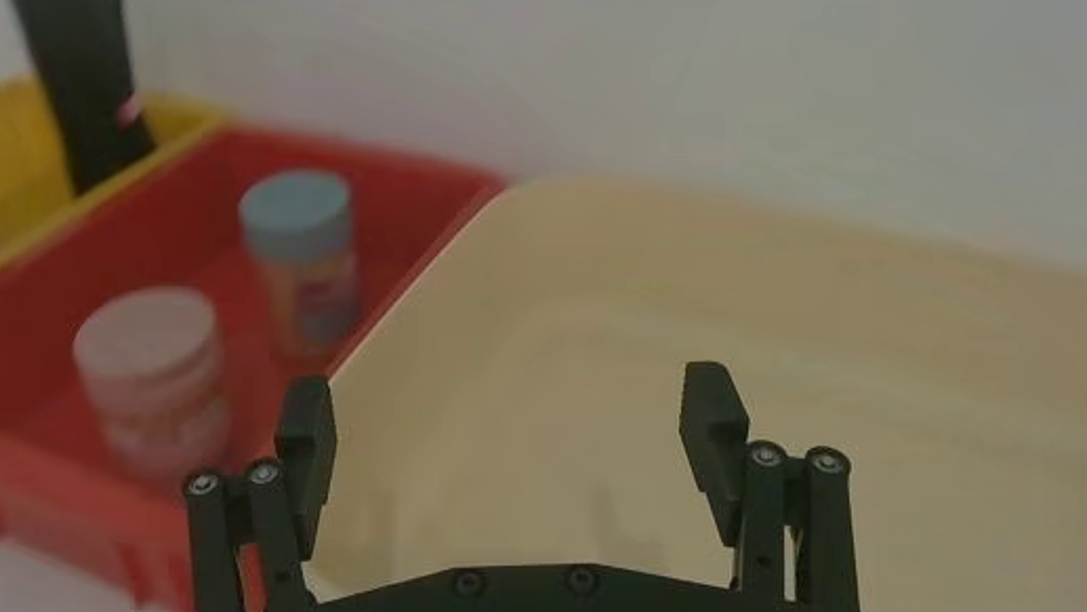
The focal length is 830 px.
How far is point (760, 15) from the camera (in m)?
0.34
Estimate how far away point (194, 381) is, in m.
0.29
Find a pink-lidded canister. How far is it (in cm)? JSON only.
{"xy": [150, 350], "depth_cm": 29.0}
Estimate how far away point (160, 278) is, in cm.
43.7
